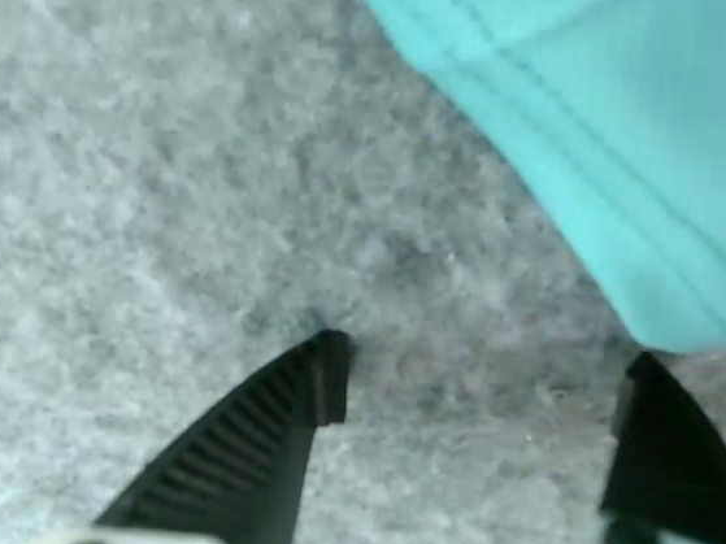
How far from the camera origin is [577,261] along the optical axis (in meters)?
0.110

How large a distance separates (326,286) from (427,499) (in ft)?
0.240

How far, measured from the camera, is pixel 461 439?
0.140m

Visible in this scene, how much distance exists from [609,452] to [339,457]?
66 millimetres

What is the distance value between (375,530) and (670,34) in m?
0.137

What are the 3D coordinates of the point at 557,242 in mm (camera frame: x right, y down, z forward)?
(36, -6, 108)

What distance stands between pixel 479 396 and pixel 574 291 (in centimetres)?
3.3

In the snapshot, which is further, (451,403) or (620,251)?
(451,403)

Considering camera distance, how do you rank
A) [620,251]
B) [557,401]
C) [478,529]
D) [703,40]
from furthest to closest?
[478,529]
[557,401]
[620,251]
[703,40]

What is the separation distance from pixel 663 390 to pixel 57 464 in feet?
0.447

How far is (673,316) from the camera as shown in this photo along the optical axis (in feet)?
0.377

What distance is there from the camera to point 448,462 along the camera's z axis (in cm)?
14.5

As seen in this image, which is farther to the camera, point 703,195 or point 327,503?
point 327,503

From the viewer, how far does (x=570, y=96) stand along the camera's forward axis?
0.092 metres

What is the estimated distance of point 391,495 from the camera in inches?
6.02

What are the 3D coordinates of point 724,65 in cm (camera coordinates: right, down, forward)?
(5.6, -3.2, 8.9)

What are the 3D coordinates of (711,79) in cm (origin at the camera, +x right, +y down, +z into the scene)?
(5.5, -3.0, 9.1)

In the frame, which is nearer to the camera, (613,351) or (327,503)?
(613,351)

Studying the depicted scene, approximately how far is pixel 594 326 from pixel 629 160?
3.7 cm

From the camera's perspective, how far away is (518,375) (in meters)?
0.127

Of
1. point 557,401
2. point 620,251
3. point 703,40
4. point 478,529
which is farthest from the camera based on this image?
point 478,529

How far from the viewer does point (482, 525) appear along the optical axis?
6.35 inches

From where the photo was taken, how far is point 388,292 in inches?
4.50
